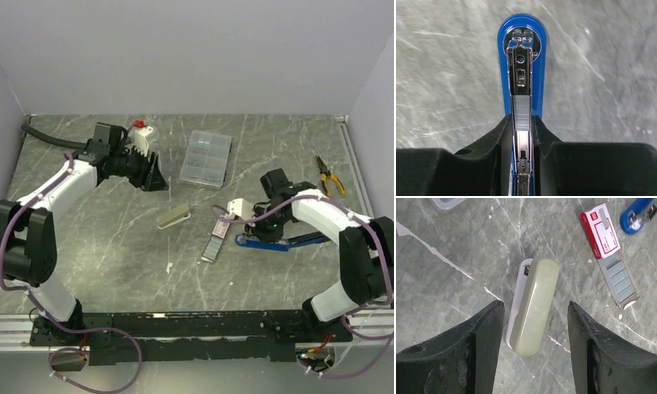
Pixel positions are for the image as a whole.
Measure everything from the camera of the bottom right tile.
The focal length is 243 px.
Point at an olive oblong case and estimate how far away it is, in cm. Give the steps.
Location: (536, 293)
Edge pixels: (518, 353), (541, 258)
Size in pixels = sqrt((541 - 518)^2 + (353 - 258)^2) = 98 px
True size ≈ 9.9 cm
Distance from the camera = focal length * true size / size in pixels = 243 * 9.9 / 98 = 24.5 cm
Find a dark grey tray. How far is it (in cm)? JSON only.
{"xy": [620, 279], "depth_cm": 34.7}
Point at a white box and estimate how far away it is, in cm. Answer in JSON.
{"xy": [599, 233], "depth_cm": 32.0}
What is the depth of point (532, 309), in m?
0.245
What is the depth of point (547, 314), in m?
0.252
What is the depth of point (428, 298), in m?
0.247
